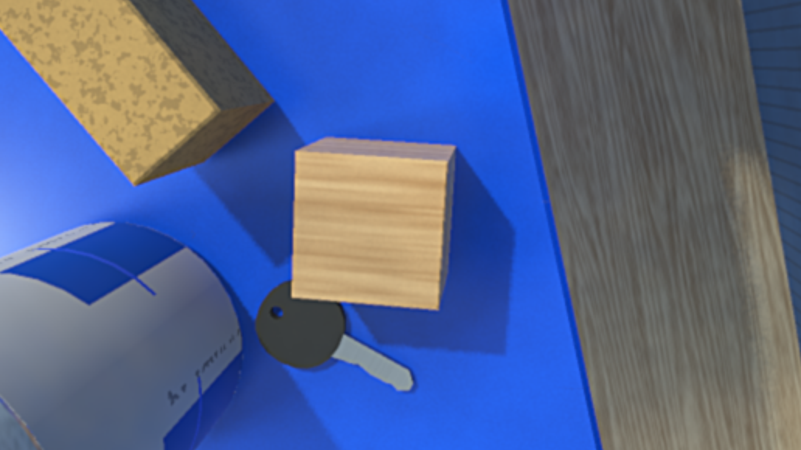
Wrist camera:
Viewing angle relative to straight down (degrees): 13
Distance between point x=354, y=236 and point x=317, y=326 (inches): 2.0
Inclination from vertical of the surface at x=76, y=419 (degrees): 0
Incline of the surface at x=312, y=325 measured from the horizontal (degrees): 0
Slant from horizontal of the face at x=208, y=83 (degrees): 89
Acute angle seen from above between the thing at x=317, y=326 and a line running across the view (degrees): 37
